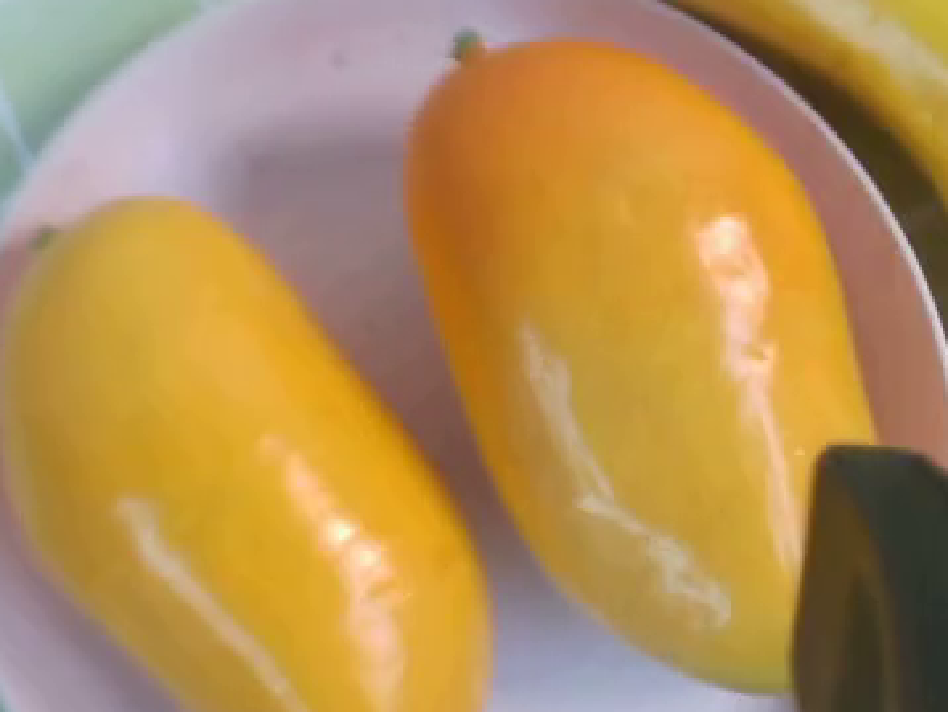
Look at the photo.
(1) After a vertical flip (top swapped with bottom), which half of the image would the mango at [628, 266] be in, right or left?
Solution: right
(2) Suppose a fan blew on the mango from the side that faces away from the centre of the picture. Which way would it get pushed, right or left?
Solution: left
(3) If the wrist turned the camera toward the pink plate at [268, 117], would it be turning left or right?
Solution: left
